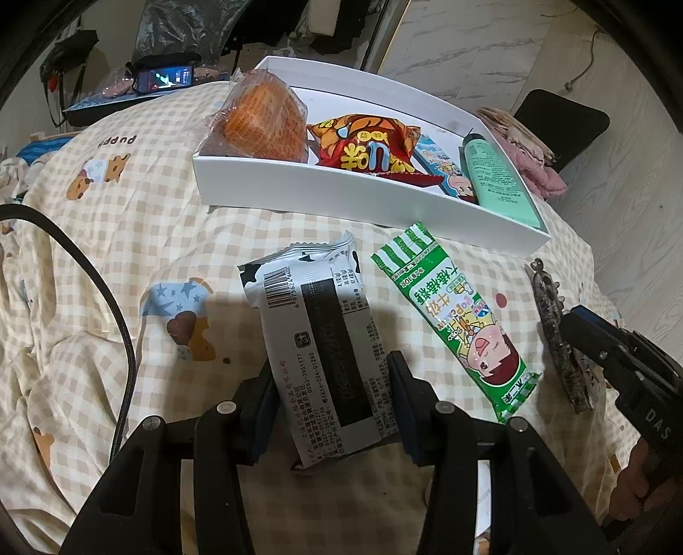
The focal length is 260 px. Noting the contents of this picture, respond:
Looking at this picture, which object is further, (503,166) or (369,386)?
(503,166)

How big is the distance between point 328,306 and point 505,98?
56.58 inches

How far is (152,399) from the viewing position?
94mm

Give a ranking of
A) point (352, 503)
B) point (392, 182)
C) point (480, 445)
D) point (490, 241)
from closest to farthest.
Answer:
point (480, 445)
point (352, 503)
point (392, 182)
point (490, 241)

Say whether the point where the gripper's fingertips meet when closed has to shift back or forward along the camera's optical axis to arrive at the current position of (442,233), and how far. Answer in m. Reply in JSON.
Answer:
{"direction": "forward", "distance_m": 0.033}

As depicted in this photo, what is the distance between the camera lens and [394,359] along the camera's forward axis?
0.105 metres

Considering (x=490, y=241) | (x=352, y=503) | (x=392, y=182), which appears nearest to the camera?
(x=352, y=503)

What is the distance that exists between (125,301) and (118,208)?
7.7 centimetres

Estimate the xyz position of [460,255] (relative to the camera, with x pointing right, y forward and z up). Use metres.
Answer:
(0.086, 0.163, 0.025)

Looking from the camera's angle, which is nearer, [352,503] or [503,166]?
[352,503]

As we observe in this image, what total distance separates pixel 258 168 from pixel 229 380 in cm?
10.5

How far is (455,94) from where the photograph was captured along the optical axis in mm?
852

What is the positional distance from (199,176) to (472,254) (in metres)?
0.182

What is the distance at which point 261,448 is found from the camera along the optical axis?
0.071m

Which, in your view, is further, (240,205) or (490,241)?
(490,241)

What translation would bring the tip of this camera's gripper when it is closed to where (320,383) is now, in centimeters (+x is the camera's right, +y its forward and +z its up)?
(-0.5, -3.5, 0.0)

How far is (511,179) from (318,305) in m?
0.207

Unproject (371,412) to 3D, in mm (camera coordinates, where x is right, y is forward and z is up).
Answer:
(15, 98, -49)

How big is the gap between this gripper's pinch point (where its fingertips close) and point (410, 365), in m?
0.041

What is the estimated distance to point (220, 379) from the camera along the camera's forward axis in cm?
10.7

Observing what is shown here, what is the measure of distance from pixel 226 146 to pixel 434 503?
0.167 metres

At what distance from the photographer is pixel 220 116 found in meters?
0.111

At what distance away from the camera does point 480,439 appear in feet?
0.208

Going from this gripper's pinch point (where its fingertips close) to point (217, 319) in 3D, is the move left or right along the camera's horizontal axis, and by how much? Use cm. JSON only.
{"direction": "left", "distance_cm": 5.7}

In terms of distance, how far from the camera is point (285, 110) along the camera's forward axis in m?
0.129

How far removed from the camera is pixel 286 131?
132mm

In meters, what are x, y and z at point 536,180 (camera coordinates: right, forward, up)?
(0.528, 0.490, 0.290)
